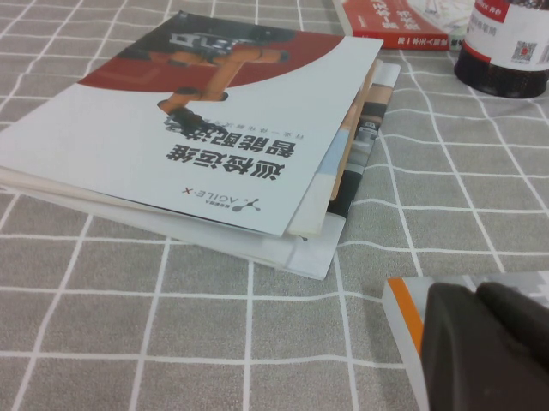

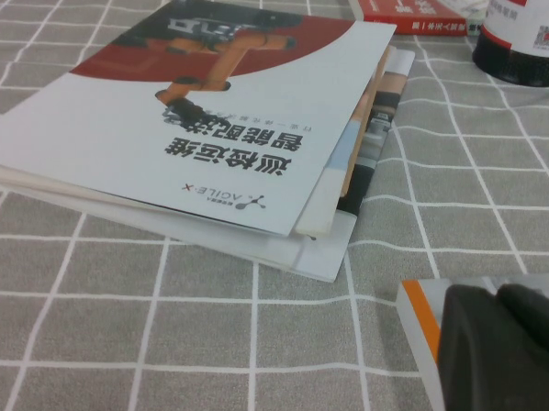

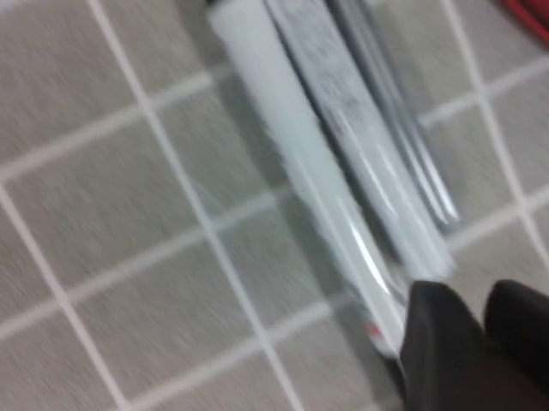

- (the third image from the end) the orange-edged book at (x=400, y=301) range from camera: 25 cm
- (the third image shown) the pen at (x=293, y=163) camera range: 15 cm
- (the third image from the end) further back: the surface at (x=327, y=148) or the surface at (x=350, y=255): the surface at (x=327, y=148)
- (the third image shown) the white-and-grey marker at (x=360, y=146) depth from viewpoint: 15 cm
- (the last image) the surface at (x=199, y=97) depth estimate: 15 cm
